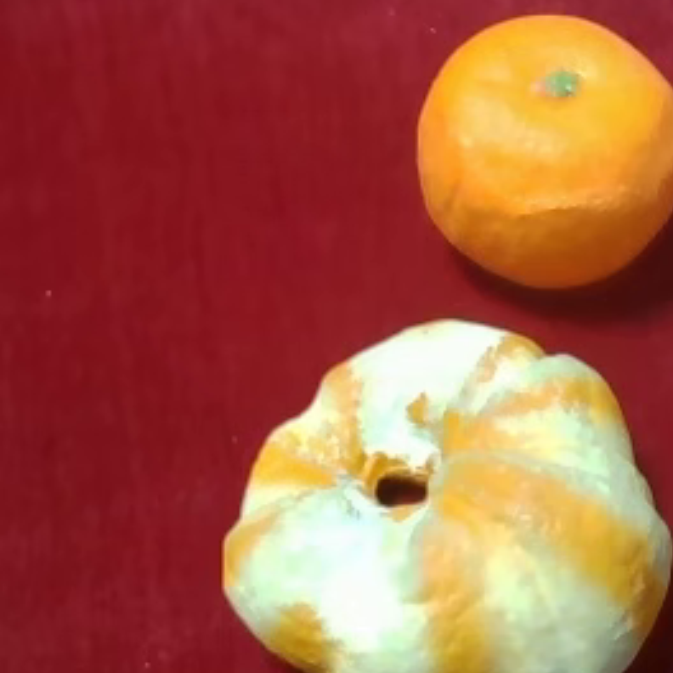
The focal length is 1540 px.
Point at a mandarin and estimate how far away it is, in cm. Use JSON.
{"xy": [554, 151], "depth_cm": 39.6}
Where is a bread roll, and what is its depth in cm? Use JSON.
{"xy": [452, 526], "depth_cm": 34.8}
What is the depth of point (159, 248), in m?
0.439
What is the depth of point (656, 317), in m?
0.436
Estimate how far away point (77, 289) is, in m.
0.431
